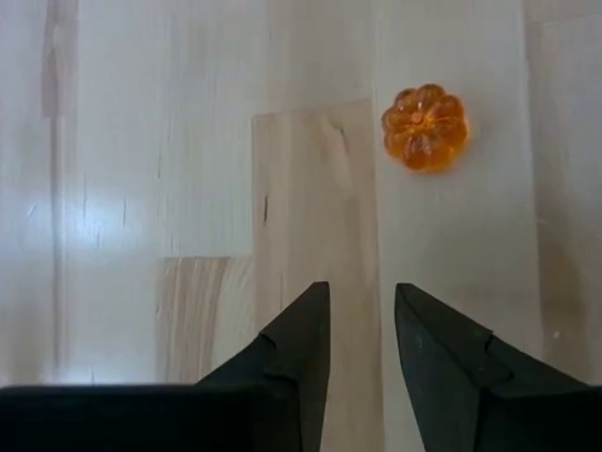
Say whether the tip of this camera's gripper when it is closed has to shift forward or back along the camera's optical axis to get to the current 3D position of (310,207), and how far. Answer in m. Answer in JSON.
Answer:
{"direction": "forward", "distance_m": 0.022}

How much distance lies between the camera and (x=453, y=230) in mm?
111

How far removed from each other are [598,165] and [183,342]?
0.461 feet

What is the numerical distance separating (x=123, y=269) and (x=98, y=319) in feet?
0.08

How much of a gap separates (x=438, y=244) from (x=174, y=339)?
0.327 feet

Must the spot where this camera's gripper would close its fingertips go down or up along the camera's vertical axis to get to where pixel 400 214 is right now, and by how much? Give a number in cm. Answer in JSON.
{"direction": "up", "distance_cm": 2.4}

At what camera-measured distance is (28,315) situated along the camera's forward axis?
7.32 inches

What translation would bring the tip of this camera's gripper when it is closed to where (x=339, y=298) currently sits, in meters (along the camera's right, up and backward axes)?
(-0.005, -0.002, -0.016)

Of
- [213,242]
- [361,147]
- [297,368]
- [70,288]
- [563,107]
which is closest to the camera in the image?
[297,368]

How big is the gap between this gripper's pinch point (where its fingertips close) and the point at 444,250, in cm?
2.7

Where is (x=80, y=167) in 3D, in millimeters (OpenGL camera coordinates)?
(-92, 25, -177)

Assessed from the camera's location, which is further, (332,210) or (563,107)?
(332,210)

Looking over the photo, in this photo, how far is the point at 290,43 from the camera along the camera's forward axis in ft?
0.45

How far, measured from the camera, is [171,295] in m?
0.15

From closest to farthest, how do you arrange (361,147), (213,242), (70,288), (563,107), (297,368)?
(297,368) < (563,107) < (361,147) < (213,242) < (70,288)

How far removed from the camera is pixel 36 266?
0.607ft

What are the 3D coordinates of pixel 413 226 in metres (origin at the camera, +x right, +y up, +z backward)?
(0.033, 0.000, -0.116)

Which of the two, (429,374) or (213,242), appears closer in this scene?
(429,374)

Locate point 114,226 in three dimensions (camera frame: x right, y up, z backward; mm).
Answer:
(-74, 0, -166)

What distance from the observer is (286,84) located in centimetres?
13.7

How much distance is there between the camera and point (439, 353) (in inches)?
2.86

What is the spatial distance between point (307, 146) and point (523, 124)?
63 mm

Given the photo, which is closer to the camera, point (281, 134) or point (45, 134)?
point (281, 134)

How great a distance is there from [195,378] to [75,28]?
0.16 metres

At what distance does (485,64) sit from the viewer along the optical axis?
110mm

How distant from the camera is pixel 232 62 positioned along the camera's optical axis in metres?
0.15

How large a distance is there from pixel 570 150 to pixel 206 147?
115mm
